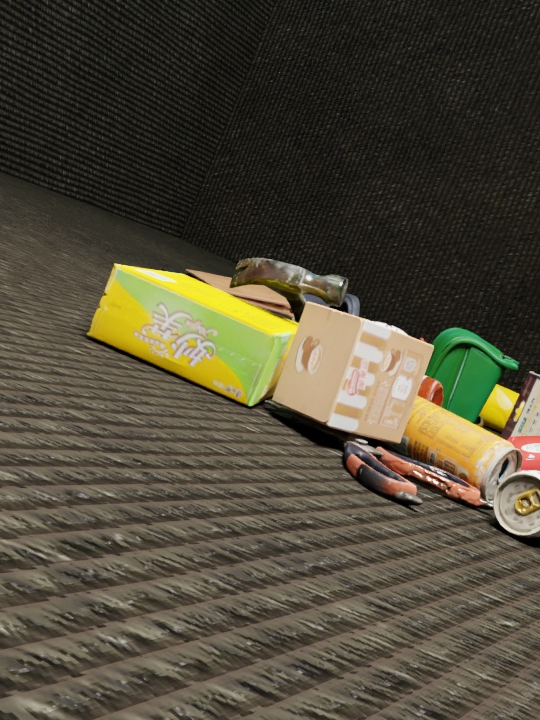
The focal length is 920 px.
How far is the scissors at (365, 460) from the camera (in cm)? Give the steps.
Edges: (268, 411), (484, 498)
Real size parallel to the image plane ≈ 19.1 cm
Apparent size = √((484 − 268)² + (498 − 411)²) = 233 px
Depth = focal length × real size / apparent size = 920 × 19.1 / 233 = 75.4 cm
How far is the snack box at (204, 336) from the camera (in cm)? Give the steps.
Edges: (104, 289), (280, 366)
Real size parallel to the image plane ≈ 18.2 cm
Apparent size = √((280 − 104)² + (366 − 289)²) = 192 px
Depth = focal length × real size / apparent size = 920 × 18.2 / 192 = 87.2 cm
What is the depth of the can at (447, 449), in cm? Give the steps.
Edges: (410, 411), (517, 470)
Real size parallel to the image plane ≈ 11.1 cm
Apparent size = √((517 − 410)² + (470 − 411)²) = 122 px
Depth = focal length × real size / apparent size = 920 × 11.1 / 122 = 83.7 cm
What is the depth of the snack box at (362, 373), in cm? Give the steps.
Edges: (286, 351), (416, 397)
Real size parallel to the image plane ≈ 11.9 cm
Apparent size = √((416 − 286)² + (397 − 351)²) = 138 px
Depth = focal length × real size / apparent size = 920 × 11.9 / 138 = 79.3 cm
